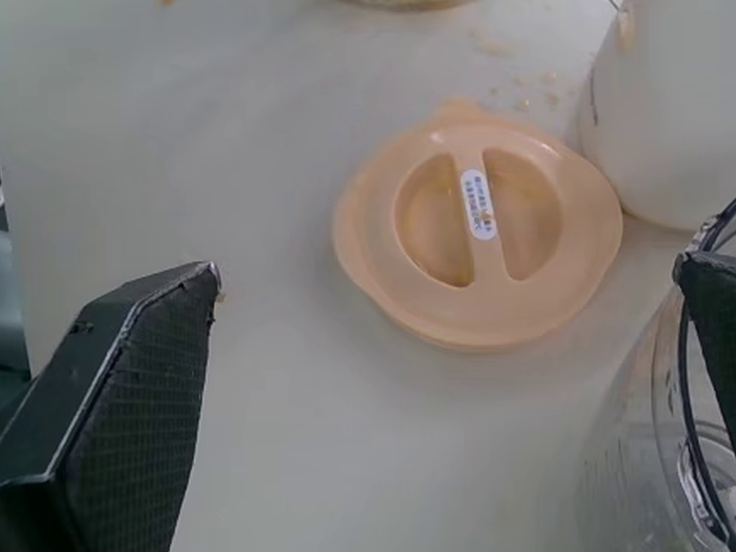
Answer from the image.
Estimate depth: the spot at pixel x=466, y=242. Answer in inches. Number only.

11.9

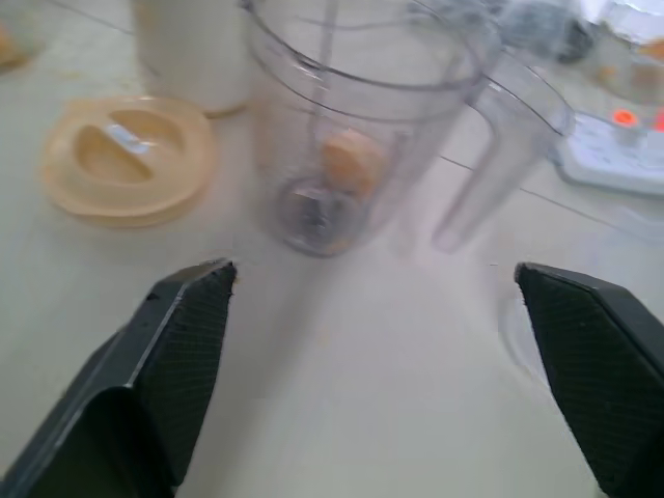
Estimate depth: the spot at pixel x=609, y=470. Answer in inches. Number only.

2.6

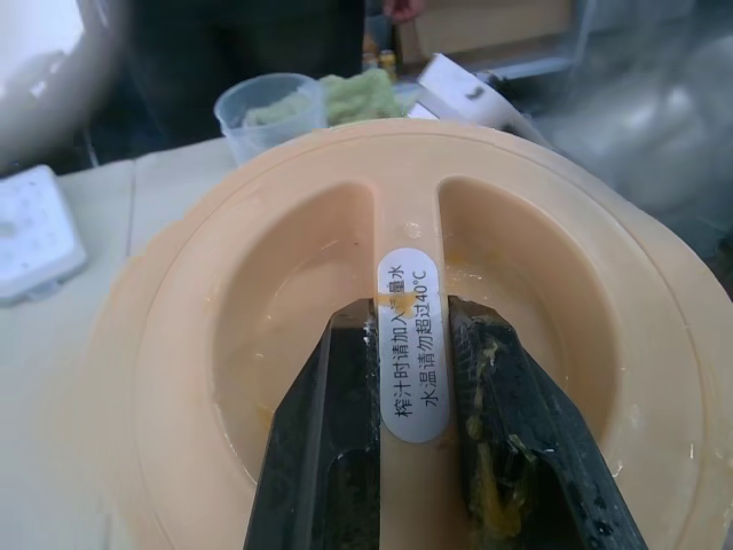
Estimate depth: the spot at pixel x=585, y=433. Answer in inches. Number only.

2.4

